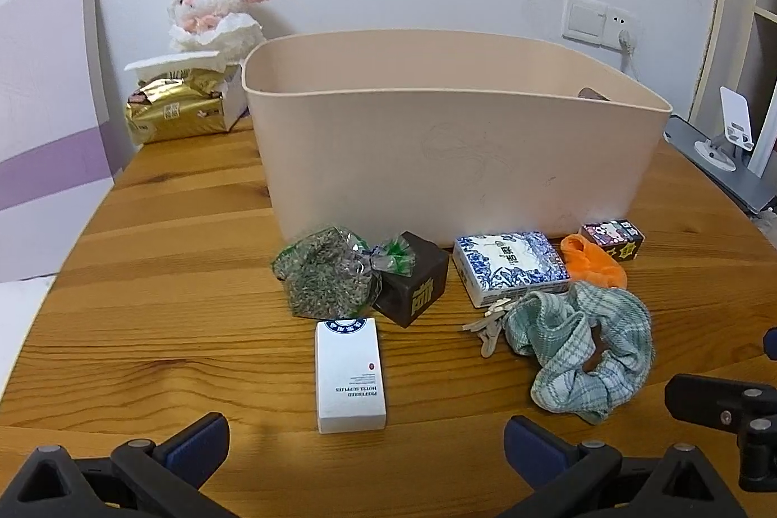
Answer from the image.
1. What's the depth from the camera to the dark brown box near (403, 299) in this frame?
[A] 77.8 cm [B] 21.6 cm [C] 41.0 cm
[B]
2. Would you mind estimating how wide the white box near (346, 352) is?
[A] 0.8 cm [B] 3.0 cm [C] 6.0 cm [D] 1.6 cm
[B]
